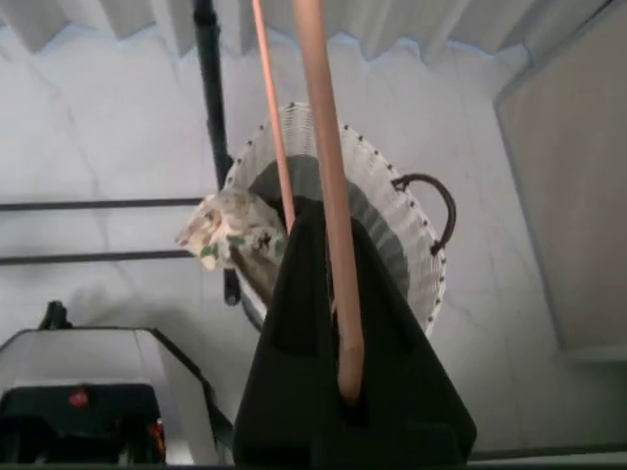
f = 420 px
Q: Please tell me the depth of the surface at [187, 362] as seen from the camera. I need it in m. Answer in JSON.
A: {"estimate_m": 0.804}
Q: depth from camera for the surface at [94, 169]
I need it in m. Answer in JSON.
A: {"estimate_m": 1.105}
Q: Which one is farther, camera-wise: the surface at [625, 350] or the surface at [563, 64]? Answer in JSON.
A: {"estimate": "surface at [563, 64]"}
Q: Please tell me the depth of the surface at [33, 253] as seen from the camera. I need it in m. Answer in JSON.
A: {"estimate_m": 1.018}
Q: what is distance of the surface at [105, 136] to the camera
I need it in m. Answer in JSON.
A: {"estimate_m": 1.134}
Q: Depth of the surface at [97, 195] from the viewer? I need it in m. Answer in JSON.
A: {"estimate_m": 1.087}
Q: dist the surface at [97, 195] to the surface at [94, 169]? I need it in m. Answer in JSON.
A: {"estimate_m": 0.077}
